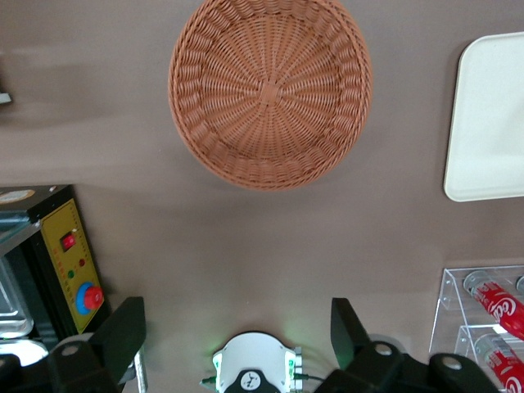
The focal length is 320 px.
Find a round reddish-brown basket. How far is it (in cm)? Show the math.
Pixel: (270, 75)
Opposite edges: (169, 94), (370, 94)
Size in pixels = 370 - 169 = 201 px
True size ≈ 29.1 cm
Distance = focal length * true size / size in pixels = 320 * 29.1 / 201 = 46.3 cm
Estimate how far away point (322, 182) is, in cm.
56.9
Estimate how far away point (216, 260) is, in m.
0.64
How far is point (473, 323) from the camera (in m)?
0.64
